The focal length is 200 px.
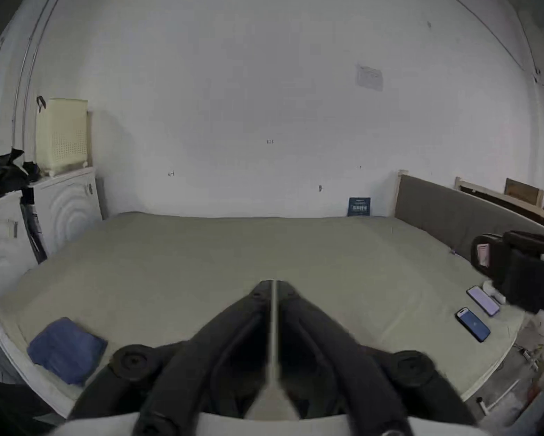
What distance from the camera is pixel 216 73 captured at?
953mm

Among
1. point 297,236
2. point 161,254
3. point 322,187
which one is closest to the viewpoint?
point 161,254

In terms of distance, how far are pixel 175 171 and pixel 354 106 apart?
124.5cm

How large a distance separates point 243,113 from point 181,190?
0.63m

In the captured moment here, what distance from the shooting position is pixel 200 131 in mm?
1076

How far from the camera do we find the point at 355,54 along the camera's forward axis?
93.6 centimetres

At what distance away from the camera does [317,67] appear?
973 millimetres

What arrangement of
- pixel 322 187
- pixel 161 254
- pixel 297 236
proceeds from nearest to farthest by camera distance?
pixel 161 254
pixel 297 236
pixel 322 187

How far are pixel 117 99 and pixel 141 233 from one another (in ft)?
3.22

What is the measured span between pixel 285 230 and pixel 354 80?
106.6cm

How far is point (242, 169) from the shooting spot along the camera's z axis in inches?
46.19

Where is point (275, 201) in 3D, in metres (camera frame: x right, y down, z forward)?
(0.020, -0.103, 1.252)

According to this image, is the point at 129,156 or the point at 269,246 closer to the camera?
the point at 269,246

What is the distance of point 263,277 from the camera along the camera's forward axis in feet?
2.20

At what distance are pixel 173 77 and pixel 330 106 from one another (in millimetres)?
1028

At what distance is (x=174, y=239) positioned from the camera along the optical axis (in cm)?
89.0

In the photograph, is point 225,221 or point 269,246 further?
point 225,221

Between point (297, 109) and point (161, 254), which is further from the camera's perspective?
point (297, 109)

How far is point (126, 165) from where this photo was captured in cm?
110.3

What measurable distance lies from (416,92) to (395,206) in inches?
36.00

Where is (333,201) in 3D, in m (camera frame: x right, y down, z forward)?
(0.416, -0.105, 1.282)

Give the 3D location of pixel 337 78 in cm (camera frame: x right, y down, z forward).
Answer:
(42.1, -88.2, 100.3)

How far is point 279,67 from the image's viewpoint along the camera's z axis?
96.7 centimetres
